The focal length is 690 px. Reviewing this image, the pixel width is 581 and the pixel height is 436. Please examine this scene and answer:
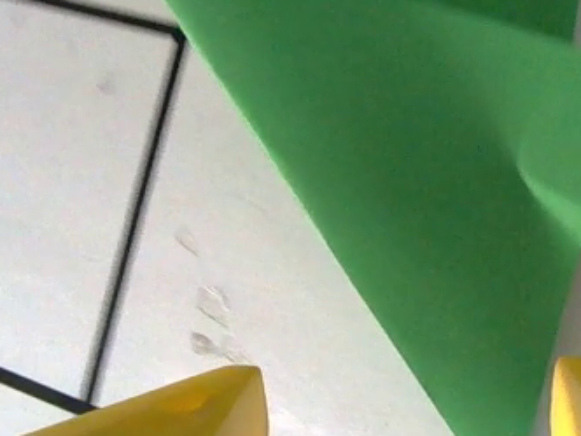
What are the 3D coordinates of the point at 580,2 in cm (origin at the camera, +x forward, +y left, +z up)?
(14.2, -6.4, 4.7)

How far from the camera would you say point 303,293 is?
0.17m

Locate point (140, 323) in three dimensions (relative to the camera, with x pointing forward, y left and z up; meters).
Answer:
(0.186, 0.037, -0.026)

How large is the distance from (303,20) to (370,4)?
1.2cm

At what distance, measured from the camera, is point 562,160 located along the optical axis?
125 millimetres

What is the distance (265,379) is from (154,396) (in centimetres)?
8.9

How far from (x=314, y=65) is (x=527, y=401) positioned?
3.25 inches

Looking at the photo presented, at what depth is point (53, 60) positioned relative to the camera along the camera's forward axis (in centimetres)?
19.3

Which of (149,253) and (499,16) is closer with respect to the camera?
(499,16)

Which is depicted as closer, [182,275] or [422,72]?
[422,72]

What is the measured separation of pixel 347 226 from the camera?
136 millimetres

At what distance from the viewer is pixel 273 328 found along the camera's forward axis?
0.566ft

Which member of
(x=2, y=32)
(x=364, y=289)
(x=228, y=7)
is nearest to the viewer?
(x=228, y=7)

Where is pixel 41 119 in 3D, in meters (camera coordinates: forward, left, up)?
(0.195, 0.067, 0.027)

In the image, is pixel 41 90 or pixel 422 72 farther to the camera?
pixel 41 90

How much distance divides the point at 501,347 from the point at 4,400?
0.442 ft

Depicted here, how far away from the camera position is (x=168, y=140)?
181 millimetres

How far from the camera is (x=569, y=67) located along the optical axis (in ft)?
0.39

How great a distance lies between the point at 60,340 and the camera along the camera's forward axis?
0.20 m

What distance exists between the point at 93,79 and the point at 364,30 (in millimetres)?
93

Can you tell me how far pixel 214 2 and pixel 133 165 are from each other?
7.5 cm

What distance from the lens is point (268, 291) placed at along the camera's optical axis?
0.567 ft

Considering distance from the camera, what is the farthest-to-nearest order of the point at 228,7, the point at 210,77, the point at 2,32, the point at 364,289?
the point at 2,32 → the point at 210,77 → the point at 364,289 → the point at 228,7
